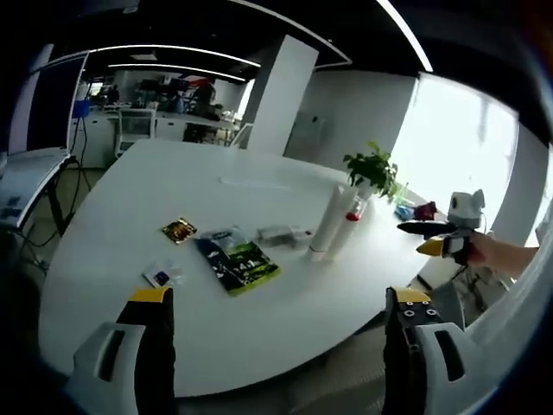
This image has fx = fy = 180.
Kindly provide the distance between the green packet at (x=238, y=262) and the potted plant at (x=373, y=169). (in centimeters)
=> Around 97.8 cm, point to point.
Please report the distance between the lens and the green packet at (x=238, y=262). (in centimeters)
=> Depth: 33.0 cm.
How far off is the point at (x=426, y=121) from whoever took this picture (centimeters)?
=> The point at (x=426, y=121) sits about 171.7 cm away.
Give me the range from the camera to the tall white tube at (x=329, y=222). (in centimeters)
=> Roughly 35.4 cm from the viewpoint.
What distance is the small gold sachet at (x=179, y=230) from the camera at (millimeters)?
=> The camera is 346 mm from the small gold sachet at (x=179, y=230).
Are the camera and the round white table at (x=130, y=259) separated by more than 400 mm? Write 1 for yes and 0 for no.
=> 0
